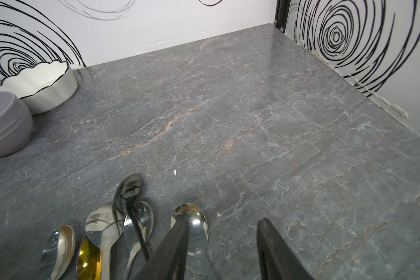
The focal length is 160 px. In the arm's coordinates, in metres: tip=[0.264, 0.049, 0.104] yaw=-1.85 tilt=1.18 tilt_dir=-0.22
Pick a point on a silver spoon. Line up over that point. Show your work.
Silver spoon: pixel (195, 224)
Where the gripper would land: (236, 252)
Gap right in the picture ~ -0.042 m
Gap up in the picture ~ 0.024 m
Picture right, in the arm's axes = (cos(yaw), sin(yaw)) = (cos(-1.85), sin(-1.85)) = (-0.276, -0.961)
Picture up, in the arm's axes = (-sin(yaw), cos(yaw)) = (0.961, -0.276)
Move = gap right * picture right + gap up * picture up = -0.042 * (-0.276, -0.961) + 0.024 * (0.961, -0.276) = (0.035, 0.034) m
New position = tip + move = (0.264, 0.049) + (0.035, 0.034) = (0.299, 0.083) m
Distance to move = sqrt(0.035**2 + 0.034**2) = 0.049 m
Lined up before the move (within 0.02 m)? 0.049 >= 0.02, so no
